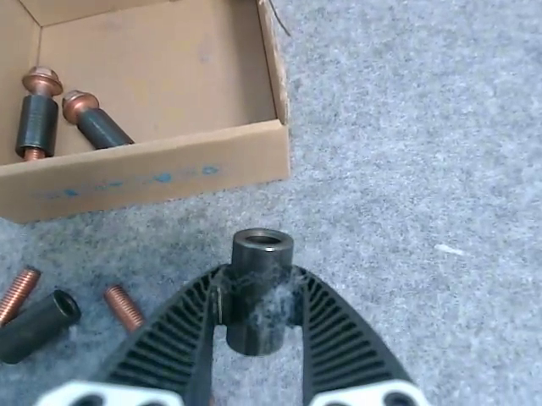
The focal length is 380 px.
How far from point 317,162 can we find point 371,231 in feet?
0.16

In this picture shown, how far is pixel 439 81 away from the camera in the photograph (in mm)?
222

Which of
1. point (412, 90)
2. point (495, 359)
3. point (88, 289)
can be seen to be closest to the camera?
point (495, 359)

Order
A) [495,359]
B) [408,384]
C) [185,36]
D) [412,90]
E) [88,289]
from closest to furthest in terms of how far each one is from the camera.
1. [408,384]
2. [495,359]
3. [88,289]
4. [412,90]
5. [185,36]

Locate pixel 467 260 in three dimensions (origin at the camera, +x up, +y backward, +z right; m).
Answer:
(-0.027, -0.184, 0.089)

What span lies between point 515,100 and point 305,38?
0.13 m

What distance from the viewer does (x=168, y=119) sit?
224 mm

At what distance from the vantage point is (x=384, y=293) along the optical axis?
18.1cm

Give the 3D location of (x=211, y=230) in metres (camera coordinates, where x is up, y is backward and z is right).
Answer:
(-0.014, -0.200, -0.037)

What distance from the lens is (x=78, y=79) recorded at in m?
0.24

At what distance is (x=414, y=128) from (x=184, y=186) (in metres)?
0.13

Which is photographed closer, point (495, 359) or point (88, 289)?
point (495, 359)

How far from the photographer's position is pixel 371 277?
18.4cm

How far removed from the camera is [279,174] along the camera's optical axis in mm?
199

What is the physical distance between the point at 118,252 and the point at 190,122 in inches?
3.26

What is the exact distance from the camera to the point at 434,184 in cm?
19.9

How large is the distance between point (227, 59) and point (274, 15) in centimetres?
4.8

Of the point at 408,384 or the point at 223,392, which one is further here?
the point at 223,392

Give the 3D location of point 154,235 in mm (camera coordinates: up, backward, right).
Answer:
(-17, -201, -67)

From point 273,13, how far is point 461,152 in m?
0.15

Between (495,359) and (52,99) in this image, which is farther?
(52,99)

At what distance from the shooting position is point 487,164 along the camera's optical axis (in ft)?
0.66

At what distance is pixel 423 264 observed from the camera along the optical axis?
0.606 ft
